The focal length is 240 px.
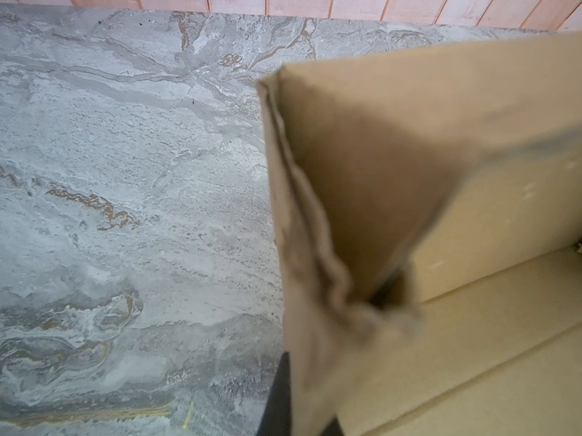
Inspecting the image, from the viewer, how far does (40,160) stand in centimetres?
19.6

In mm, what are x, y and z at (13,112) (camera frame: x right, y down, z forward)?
(-227, -81, 209)

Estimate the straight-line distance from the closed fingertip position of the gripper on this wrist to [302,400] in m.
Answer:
0.025

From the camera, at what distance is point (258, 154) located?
21.8cm

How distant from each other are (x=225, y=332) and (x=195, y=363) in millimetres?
24

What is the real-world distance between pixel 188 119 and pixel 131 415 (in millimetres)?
207

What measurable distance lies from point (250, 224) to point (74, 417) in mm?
146

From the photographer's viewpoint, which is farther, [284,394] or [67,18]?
[67,18]

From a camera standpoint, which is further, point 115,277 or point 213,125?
point 213,125

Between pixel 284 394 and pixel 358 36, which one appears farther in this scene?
pixel 358 36

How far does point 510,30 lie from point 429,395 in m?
0.450

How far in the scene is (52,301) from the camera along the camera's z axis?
0.525 ft

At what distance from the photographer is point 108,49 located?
245mm

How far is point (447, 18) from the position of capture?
324 mm

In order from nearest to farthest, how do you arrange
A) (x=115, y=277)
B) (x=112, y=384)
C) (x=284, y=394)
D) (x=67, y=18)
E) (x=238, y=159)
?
(x=284, y=394) < (x=112, y=384) < (x=115, y=277) < (x=238, y=159) < (x=67, y=18)

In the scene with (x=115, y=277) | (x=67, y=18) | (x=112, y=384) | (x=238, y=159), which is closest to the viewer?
(x=112, y=384)

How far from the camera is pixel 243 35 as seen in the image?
10.72 inches

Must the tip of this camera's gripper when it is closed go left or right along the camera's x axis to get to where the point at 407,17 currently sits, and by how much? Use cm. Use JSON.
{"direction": "right", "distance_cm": 14.8}

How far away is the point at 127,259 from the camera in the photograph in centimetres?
17.4

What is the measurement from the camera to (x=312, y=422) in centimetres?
6.1

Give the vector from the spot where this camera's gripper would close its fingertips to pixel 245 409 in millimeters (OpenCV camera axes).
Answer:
(-29, 56, 55)

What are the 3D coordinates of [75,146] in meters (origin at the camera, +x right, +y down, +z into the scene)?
(-0.173, -0.053, 0.203)

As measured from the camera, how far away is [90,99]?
0.221 m

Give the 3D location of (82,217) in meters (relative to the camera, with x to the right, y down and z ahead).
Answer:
(-0.151, -0.001, 0.182)

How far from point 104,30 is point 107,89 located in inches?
2.99

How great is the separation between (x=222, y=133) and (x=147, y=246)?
10.8 centimetres

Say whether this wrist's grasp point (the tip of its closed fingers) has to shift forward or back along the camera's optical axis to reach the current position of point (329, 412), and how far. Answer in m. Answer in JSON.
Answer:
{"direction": "back", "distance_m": 0.029}
